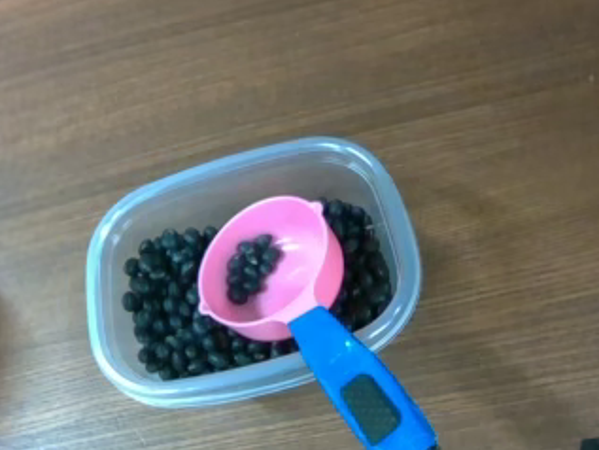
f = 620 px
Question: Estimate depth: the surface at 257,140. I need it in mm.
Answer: 414 millimeters.

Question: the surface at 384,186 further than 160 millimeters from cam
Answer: Yes.

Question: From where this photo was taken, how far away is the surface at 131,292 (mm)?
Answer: 320 millimeters.

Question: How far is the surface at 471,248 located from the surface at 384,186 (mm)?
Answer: 86 millimeters.

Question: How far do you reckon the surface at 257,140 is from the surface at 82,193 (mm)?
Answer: 128 millimeters.

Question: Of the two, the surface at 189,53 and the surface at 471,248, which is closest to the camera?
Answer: The surface at 471,248.

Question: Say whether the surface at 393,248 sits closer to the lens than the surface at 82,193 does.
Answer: Yes.

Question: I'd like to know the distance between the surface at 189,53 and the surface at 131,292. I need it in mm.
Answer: 217 millimeters.

